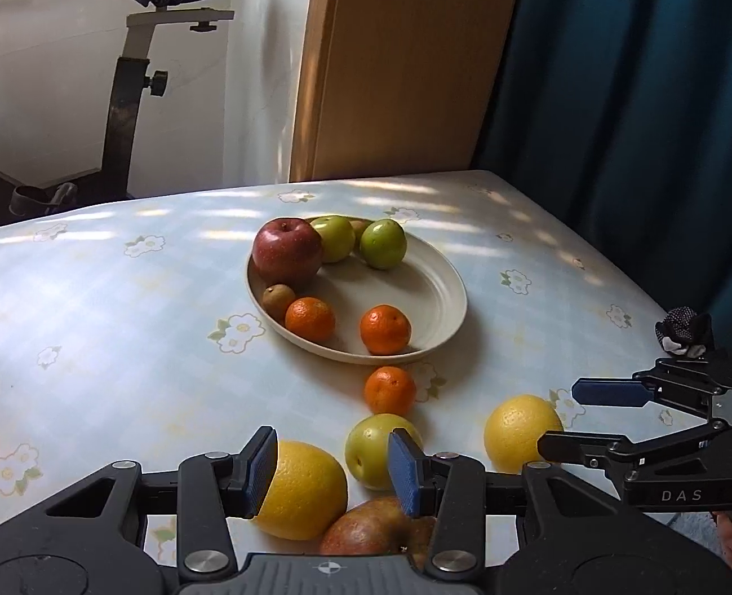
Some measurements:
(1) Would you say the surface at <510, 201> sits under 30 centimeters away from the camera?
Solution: No
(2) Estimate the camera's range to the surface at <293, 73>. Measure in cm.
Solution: ~58.7 centimeters
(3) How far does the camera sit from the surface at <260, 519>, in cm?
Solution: ~18.6 centimeters
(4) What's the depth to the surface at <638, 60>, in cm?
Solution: ~47.7 centimeters
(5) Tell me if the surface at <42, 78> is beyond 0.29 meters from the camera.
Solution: Yes
